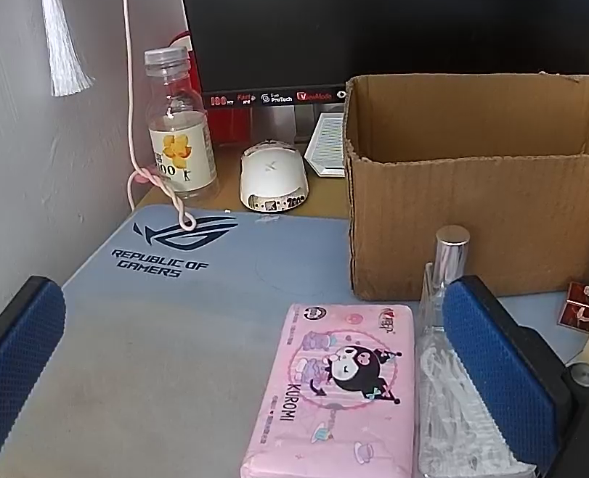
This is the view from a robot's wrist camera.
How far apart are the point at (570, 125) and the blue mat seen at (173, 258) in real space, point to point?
about 365 mm
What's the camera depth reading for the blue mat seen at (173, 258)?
about 356 mm
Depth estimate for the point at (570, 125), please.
about 341 mm
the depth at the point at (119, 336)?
about 285 mm
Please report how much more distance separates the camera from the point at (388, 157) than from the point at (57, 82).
about 68 mm
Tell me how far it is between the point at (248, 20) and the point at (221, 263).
about 198 mm
